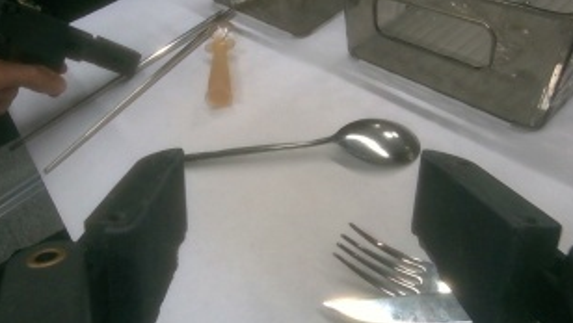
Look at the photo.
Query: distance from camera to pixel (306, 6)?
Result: approx. 34.2 cm
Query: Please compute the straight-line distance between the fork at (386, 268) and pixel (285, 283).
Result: approx. 5.1 cm
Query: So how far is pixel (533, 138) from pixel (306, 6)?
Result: approx. 20.0 cm
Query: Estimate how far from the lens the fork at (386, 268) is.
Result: approx. 20.5 cm
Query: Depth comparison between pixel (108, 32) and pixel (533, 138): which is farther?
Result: pixel (108, 32)
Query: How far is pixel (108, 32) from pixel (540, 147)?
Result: approx. 41.7 cm
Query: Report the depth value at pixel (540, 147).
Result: approx. 23.8 cm
